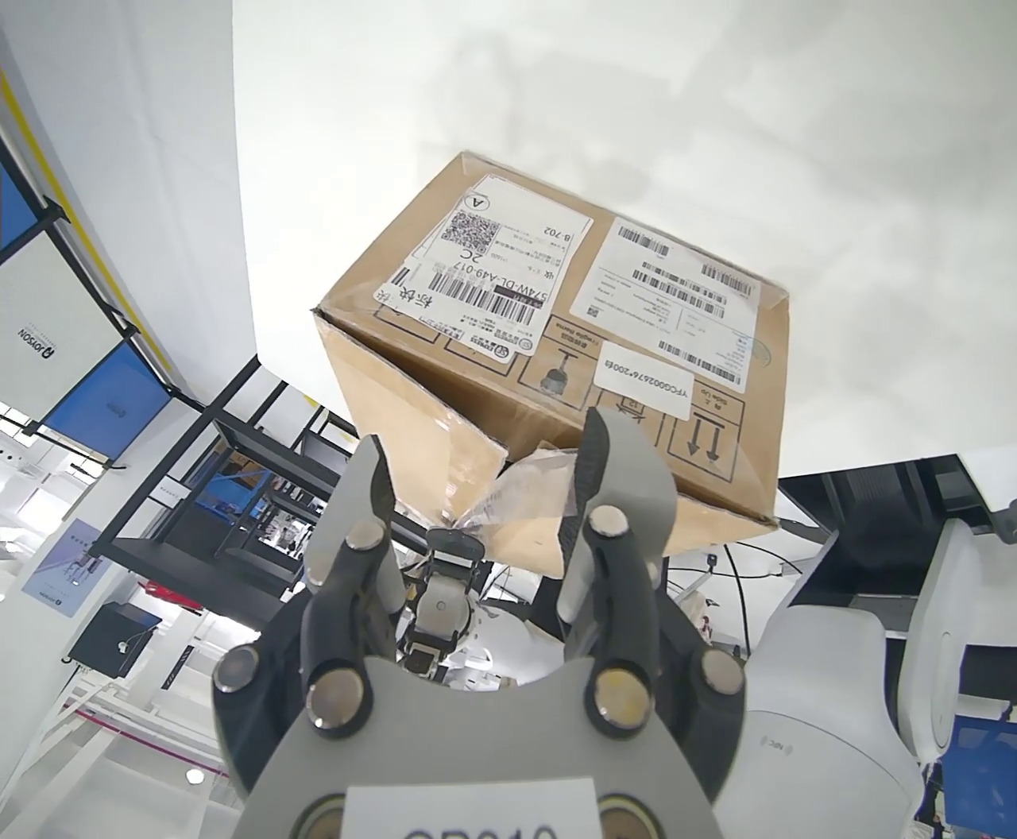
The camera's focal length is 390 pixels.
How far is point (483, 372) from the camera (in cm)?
17.3
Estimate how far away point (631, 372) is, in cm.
18.5
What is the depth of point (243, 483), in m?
3.120
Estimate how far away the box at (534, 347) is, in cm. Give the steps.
Actual size ≈ 24.2 cm
Opposite edges: (316, 320), (785, 379)
Apparent size = √((785 − 316)² + (379 − 320)²) = 473 px
Distance from the camera = focal length × actual size / apparent size = 390 × 24.2 / 473 = 20.0 cm
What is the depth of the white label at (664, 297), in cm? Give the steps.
Actual size ≈ 9.8 cm
Opposite edges: (593, 264), (752, 339)
Apparent size = √((752 − 593)² + (339 − 264)²) = 176 px
Distance from the camera = focal length × actual size / apparent size = 390 × 9.8 / 176 = 21.7 cm
